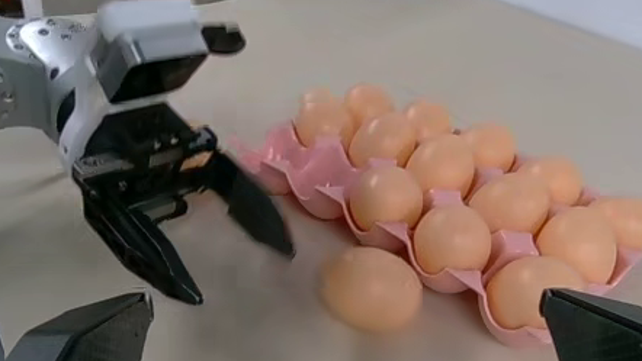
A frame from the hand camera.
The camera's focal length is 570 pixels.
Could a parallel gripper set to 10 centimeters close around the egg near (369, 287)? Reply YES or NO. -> YES
